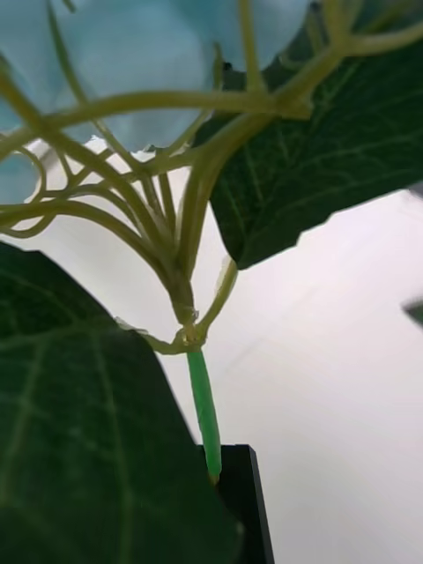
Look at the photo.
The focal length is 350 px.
Give the depth of the surface at (342, 412) relative to the camera. Report lengths in inches.
13.7

Estimate how far from the lens the surface at (364, 321) is. Report lengths in inches.
14.5

How far away does the surface at (365, 434) sit from the point where this was shot? Report lengths in inches.
13.3

distance camera the surface at (321, 292)
Report lengths in inches.
15.5

Tell me the distance from the viewpoint to the surface at (265, 391). Report lengths in inches.
14.9

What's the depth of the surface at (406, 480) in this frame? Report lengths in inches.
12.4

